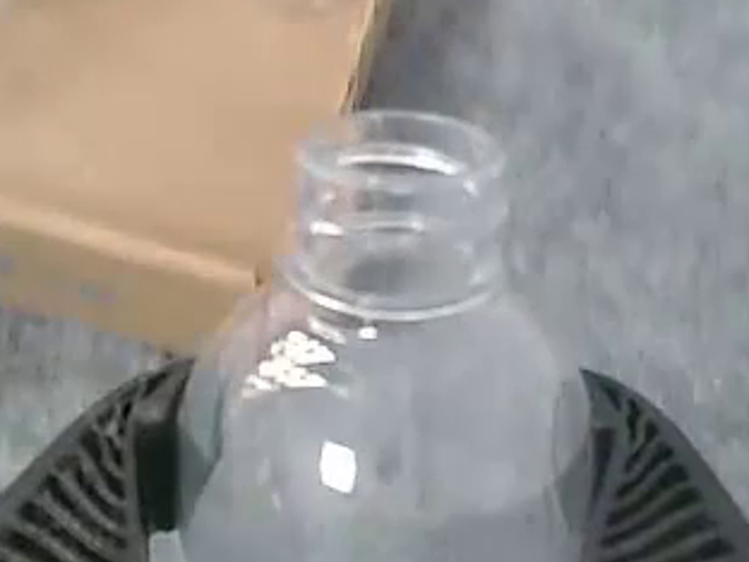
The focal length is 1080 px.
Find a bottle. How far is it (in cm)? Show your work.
Pixel: (325, 493)
Edge pixels: (182, 447), (589, 461)
Size in the image = sqrt((589 - 182)**2 + (461 - 447)**2) = 407 px
True size ~ 4.4 cm
Distance from the camera = focal length * true size / size in the image = 1080 * 4.4 / 407 = 11.7 cm
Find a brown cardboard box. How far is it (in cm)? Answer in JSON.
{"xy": [106, 186], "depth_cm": 28.8}
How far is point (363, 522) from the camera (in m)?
0.11
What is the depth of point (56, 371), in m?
0.27
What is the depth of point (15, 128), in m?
0.29
